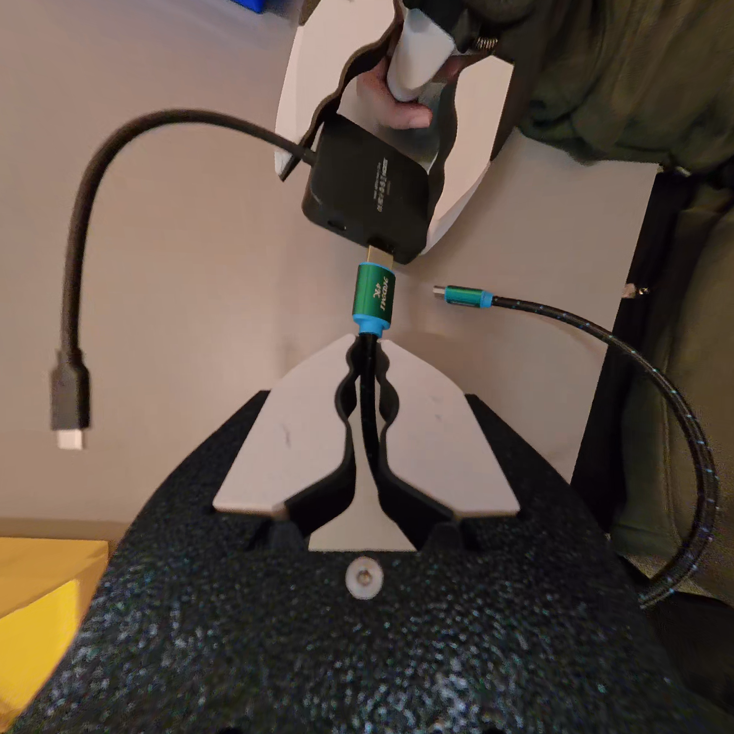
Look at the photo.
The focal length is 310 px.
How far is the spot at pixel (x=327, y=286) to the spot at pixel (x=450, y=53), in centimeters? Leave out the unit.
15.3

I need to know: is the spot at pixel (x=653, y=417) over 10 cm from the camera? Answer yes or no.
yes

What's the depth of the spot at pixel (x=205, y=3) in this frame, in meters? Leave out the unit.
0.236

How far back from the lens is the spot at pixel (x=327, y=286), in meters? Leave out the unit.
0.251

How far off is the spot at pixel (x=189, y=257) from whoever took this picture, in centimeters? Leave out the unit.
24.8

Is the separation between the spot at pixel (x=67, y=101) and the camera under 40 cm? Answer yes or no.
yes

